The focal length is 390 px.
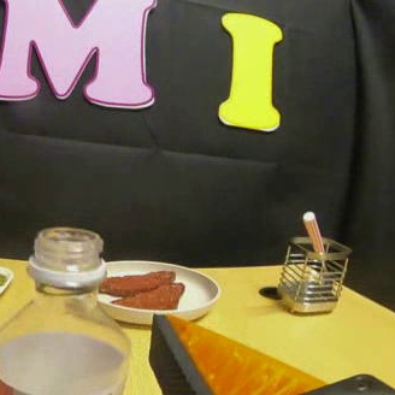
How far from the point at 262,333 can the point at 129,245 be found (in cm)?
40.2

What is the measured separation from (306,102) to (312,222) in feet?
1.742

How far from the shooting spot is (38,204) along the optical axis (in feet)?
2.322

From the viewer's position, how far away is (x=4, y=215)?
68.8 cm

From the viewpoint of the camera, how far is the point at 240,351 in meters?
0.127

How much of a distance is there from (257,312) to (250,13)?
716mm

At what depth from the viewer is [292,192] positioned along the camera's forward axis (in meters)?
0.897

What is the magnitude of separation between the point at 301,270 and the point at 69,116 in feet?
1.706

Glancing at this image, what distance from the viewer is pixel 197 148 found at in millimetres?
805

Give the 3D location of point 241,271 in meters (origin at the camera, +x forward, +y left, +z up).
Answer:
(0.700, -0.085, -0.150)

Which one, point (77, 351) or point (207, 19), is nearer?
point (77, 351)

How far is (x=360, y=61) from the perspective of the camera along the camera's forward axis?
938mm

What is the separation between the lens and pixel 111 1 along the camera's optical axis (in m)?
0.712

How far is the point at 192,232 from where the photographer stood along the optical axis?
823 mm

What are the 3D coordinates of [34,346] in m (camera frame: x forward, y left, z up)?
(0.137, 0.059, -0.069)

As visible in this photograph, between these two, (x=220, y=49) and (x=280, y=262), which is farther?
(x=280, y=262)

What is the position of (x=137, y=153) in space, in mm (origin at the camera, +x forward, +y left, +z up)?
(763, 115, 98)

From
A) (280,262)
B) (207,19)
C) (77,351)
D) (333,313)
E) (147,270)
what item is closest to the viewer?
(77,351)

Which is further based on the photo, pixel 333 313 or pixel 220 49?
pixel 220 49

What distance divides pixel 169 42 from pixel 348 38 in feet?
1.700

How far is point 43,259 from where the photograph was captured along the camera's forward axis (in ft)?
0.474

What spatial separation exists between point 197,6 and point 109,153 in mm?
421

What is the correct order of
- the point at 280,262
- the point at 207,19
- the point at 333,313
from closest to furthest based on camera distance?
the point at 333,313 < the point at 207,19 < the point at 280,262
